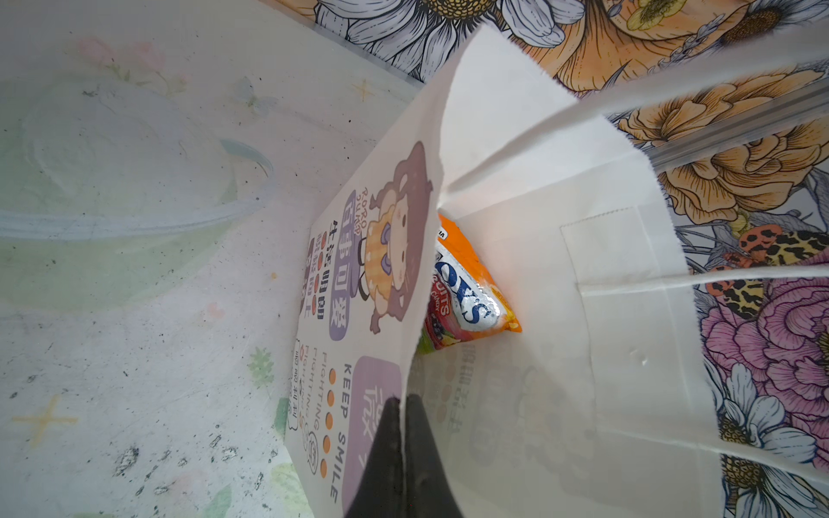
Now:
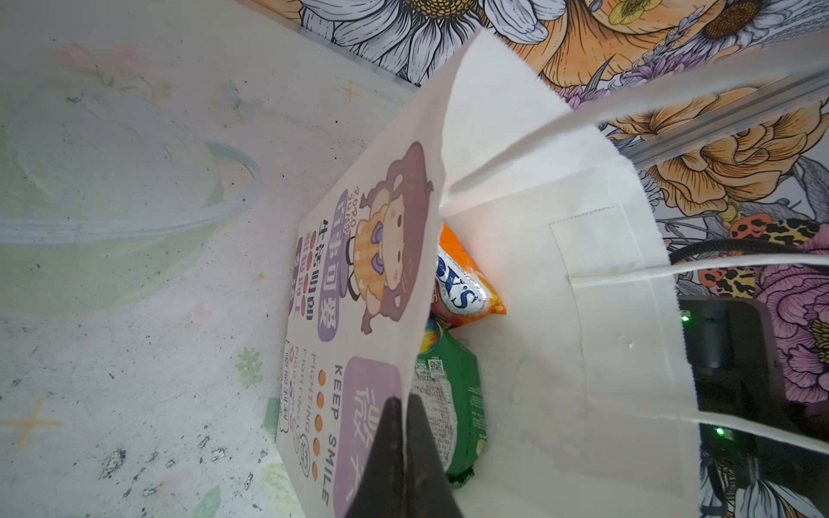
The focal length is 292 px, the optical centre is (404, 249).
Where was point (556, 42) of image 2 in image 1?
[572, 46]
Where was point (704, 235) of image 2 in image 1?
[712, 243]
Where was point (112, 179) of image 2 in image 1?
[127, 175]
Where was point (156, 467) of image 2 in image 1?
[168, 465]
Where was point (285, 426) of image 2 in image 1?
[294, 423]
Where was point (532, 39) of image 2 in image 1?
[548, 43]
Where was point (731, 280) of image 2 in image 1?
[738, 290]
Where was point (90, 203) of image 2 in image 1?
[105, 199]
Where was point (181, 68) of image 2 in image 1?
[196, 64]
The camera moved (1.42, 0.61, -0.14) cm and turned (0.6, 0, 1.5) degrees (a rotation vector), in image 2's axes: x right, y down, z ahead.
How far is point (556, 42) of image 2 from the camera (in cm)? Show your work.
Match in image 1: (572, 46)
Lens distortion: small, but non-square pixels can throw off triangulation
Estimated depth: about 42.4 cm
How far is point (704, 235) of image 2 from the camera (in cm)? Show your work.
Match in image 1: (712, 243)
Lens distortion: small
Corrected for the turn = (712, 243) rotated by (-0.6, 0, -1.5) degrees = (712, 238)
Shift in x = 712 - 704 = 8 px, too small to triangulate
Estimated depth: about 55.1 cm
